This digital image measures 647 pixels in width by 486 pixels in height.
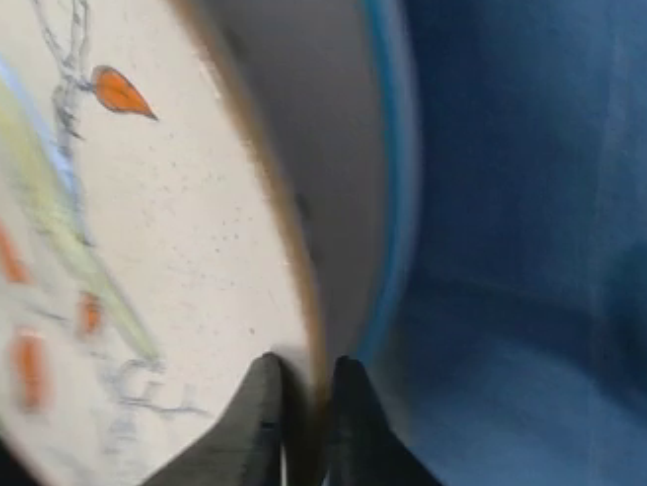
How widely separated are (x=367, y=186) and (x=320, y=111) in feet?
0.053

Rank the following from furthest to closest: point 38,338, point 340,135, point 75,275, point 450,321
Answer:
1. point 38,338
2. point 75,275
3. point 450,321
4. point 340,135

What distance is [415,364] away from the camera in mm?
179

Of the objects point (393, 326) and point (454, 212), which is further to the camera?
point (393, 326)

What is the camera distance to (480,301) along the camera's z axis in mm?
154

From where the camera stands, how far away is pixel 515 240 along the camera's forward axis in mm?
141

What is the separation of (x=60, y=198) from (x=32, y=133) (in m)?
0.017

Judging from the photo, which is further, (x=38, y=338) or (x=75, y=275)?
(x=38, y=338)

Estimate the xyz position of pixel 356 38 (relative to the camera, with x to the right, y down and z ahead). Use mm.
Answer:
(5, -34, 131)

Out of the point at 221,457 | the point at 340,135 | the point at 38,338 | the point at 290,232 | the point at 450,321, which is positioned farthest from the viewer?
the point at 38,338

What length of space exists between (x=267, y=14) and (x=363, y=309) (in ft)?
0.189

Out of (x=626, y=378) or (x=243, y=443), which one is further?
(x=626, y=378)

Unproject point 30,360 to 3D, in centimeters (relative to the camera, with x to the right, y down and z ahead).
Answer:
(-9.5, 3.8, 25.0)

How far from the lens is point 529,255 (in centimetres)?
14.0

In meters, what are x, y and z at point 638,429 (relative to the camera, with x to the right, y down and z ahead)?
(0.058, 0.035, 0.141)

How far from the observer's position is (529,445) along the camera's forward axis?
0.164m

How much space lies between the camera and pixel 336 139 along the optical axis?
0.467ft

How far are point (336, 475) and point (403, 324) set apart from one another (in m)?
0.088

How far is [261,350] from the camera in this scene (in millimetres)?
147

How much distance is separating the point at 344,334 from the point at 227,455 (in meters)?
0.063

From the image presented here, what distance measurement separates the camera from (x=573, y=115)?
122 millimetres

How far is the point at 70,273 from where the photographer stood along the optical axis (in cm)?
20.8

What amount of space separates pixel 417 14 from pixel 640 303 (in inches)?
2.43
